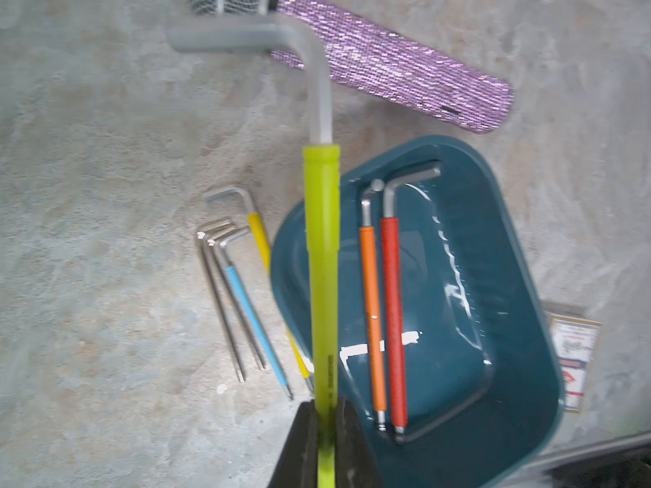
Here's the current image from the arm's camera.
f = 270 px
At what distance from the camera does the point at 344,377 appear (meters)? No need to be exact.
It's 0.25 m away.

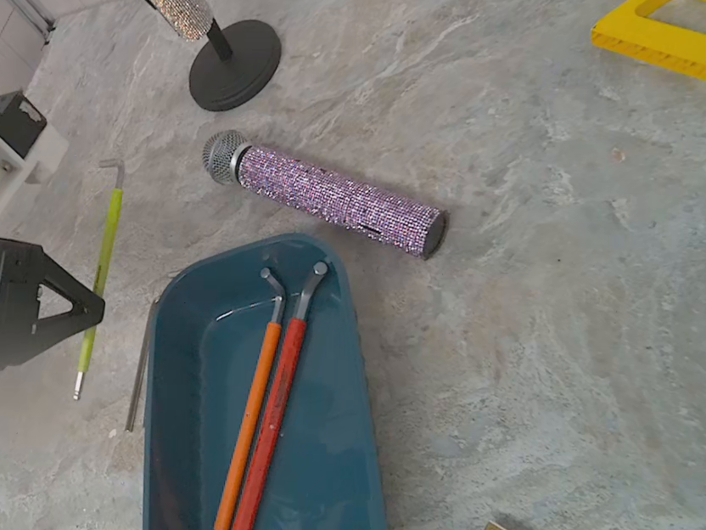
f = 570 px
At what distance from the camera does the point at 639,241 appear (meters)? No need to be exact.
It's 0.46 m away.

